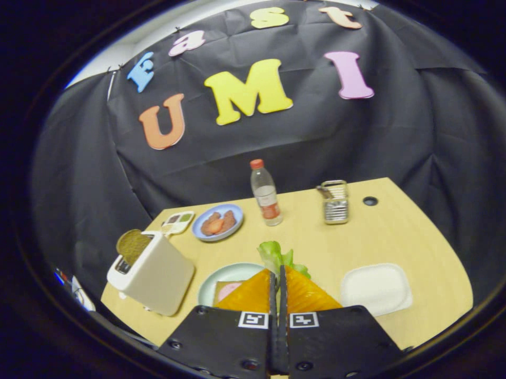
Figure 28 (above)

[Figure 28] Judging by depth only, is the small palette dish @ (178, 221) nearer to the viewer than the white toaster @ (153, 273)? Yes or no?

no

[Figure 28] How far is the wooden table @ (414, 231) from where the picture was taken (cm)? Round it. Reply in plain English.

Close to 28 cm.

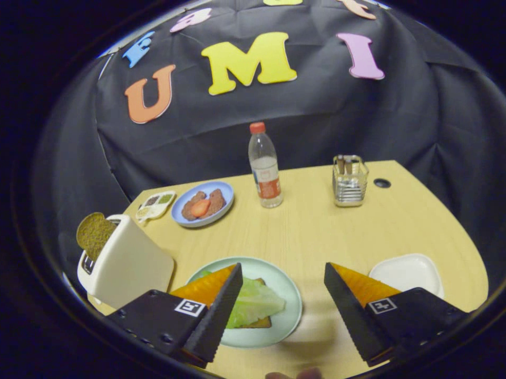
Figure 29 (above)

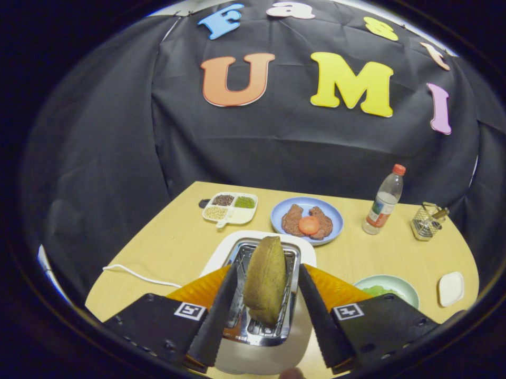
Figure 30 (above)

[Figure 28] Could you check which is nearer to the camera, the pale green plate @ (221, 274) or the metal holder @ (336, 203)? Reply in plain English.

the pale green plate

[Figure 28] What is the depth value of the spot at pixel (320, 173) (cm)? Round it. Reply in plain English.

Roughly 76 cm from the viewpoint.

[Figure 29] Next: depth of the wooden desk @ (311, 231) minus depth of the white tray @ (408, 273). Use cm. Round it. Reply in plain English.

Something like 18 cm.

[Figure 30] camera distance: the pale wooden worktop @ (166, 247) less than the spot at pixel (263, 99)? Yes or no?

yes

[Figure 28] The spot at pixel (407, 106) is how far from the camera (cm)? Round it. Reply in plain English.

45 cm, roughly.

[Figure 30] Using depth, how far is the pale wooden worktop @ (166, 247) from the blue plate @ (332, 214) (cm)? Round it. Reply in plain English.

Around 49 cm, point to point.

